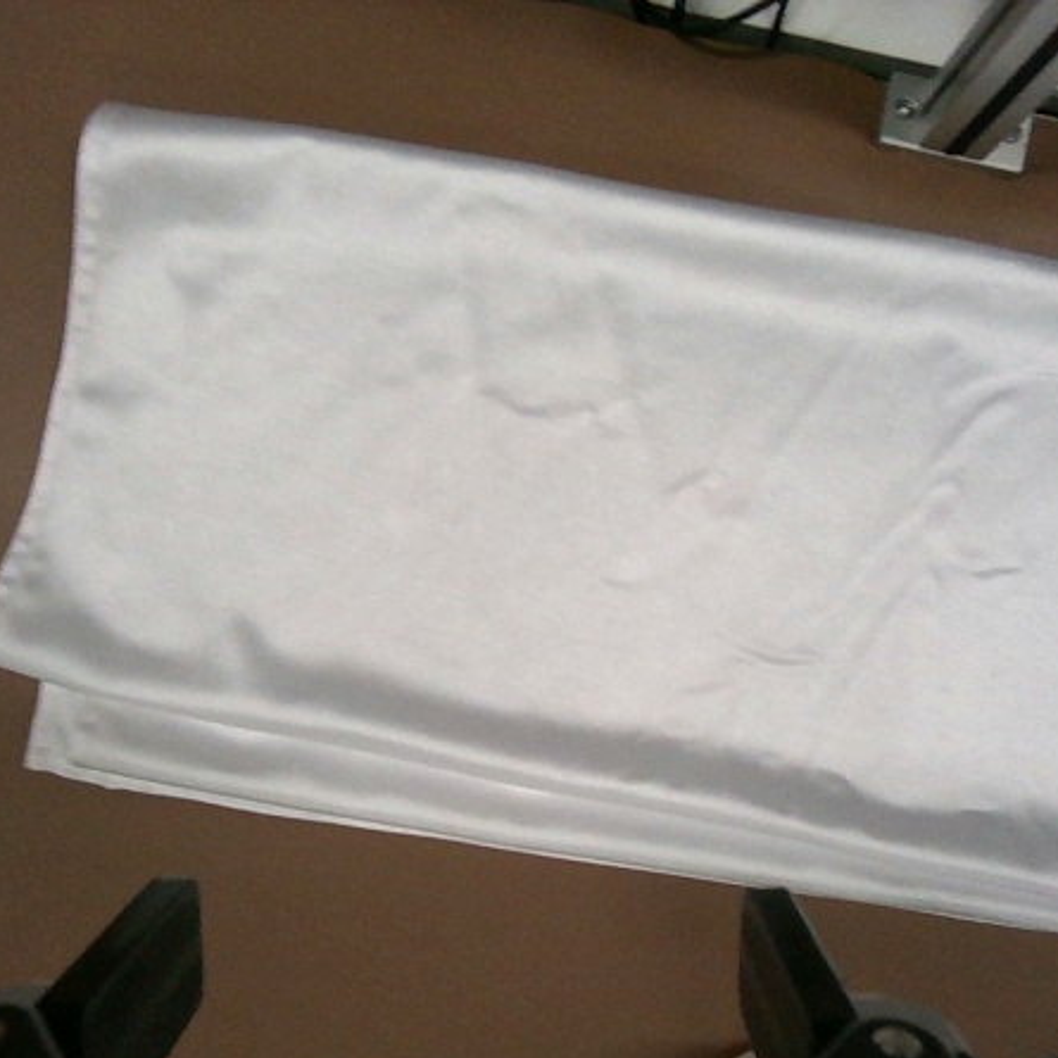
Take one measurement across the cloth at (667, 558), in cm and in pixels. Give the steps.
True size ≈ 35.2 cm
Endpoints: (616, 863), (726, 206)
Apparent size = √((726 − 616)² + (863 − 206)²) = 666 px
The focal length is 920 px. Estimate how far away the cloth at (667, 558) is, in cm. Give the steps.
Depth = focal length × true size / apparent size = 920 × 35.2 / 666 = 48.6 cm
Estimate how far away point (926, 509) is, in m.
0.490
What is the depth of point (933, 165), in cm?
50.5
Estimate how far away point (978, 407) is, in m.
0.493
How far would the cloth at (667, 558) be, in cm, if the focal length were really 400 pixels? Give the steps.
Depth = focal length × true size / apparent size = 400 × 35.2 / 666 = 21.1 cm
